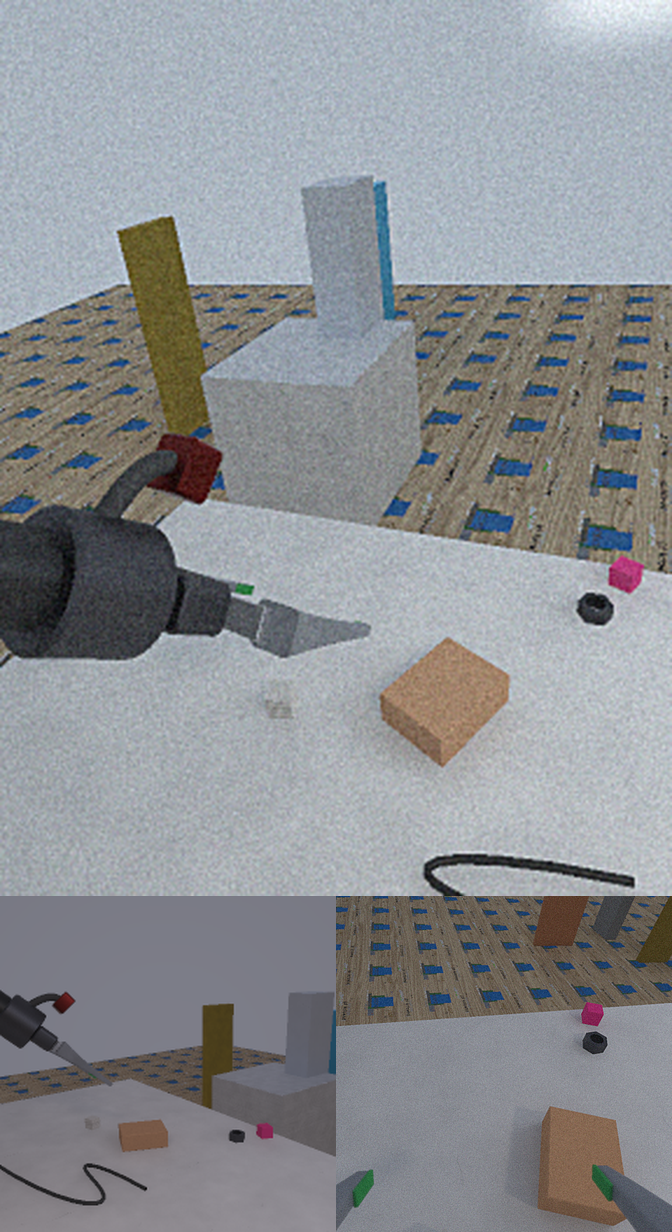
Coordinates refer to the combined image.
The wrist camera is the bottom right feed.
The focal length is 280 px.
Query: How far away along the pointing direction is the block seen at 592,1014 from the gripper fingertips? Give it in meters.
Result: 0.25 m
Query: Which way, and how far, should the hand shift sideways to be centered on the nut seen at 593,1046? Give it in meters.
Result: 0.13 m right
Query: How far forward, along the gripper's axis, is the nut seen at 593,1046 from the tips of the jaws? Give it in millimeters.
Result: 209 mm
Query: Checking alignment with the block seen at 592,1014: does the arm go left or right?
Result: right
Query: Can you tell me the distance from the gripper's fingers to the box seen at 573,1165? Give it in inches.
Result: 4 in
